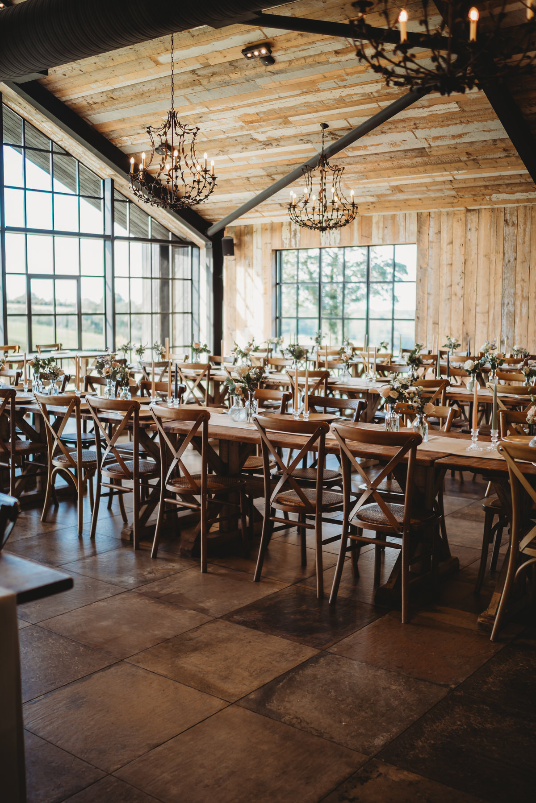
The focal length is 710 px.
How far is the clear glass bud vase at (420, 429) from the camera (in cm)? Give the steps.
Opposite edges: (423, 413), (423, 441)
Actual size ≈ 17.5 cm
Size in pixels = 441 - 413 = 28 px
Distance from the camera = focal length * actual size / size in pixels = 710 * 17.5 / 28 = 443.8 cm
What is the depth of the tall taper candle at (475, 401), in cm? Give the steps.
Opposite edges: (475, 381), (474, 430)
Actual size ≈ 28.8 cm
Size in pixels = sqrt((475 - 474)^2 + (430 - 381)^2) = 49 px
Distance from the camera = focal length * actual size / size in pixels = 710 * 28.8 / 49 = 417.3 cm
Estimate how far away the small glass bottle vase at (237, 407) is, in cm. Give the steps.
Opposite edges: (237, 395), (237, 422)
Actual size ≈ 19.3 cm
Size in pixels = 422 - 395 = 27 px
Distance from the camera = focal length * actual size / size in pixels = 710 * 19.3 / 27 = 507.5 cm
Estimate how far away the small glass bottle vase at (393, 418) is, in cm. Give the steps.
Opposite edges: (394, 402), (393, 431)
Actual size ≈ 18.8 cm
Size in pixels = sqrt((394 - 393)^2 + (431 - 402)^2) = 29 px
Distance from the camera = focal length * actual size / size in pixels = 710 * 18.8 / 29 = 460.3 cm
